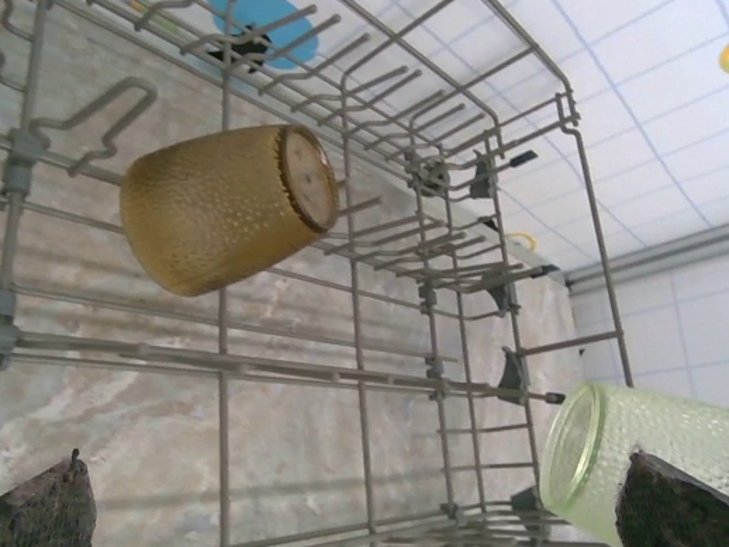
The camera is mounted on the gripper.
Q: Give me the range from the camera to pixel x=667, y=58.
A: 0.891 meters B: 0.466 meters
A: B
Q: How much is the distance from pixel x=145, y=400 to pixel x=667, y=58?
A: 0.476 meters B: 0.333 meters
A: A
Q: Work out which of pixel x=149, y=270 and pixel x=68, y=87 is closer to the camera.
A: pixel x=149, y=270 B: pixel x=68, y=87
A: A
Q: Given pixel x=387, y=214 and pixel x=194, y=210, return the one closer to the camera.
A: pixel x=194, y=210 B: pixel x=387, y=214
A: A
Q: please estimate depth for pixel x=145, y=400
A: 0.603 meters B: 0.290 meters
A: B
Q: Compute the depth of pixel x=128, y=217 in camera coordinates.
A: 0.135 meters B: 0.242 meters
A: B
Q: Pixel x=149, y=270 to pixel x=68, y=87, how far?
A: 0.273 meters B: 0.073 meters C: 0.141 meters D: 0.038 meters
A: C
